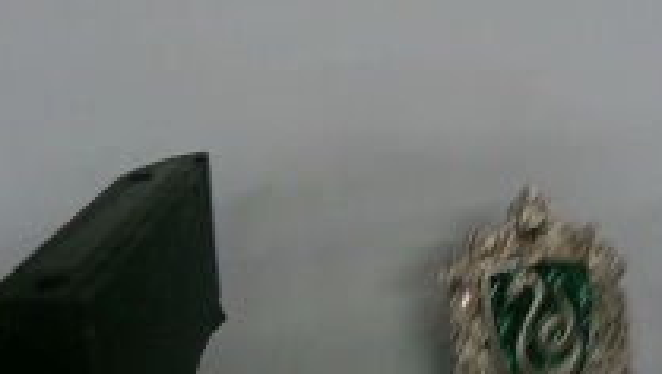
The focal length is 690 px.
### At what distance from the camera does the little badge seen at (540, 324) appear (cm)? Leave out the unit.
11.3

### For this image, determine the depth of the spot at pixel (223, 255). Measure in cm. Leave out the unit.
13.4

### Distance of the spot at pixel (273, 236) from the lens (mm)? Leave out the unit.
135

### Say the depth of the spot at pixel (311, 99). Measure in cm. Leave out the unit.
15.0

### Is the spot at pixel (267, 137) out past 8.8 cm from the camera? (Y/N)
Y

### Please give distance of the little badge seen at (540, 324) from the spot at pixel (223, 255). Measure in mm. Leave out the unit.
60

